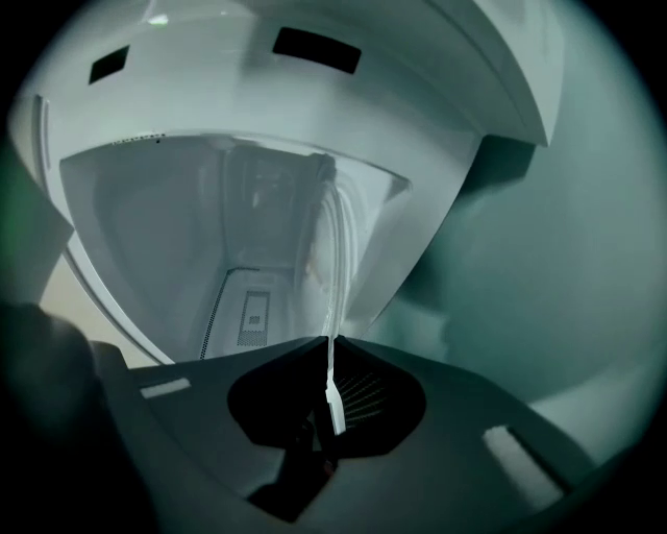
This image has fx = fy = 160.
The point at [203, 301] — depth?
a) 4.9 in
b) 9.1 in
b
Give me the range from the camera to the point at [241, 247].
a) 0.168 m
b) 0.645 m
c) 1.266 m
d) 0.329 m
d
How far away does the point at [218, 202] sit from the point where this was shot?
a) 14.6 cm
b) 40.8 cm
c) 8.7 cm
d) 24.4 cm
d
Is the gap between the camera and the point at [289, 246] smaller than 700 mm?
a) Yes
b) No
a
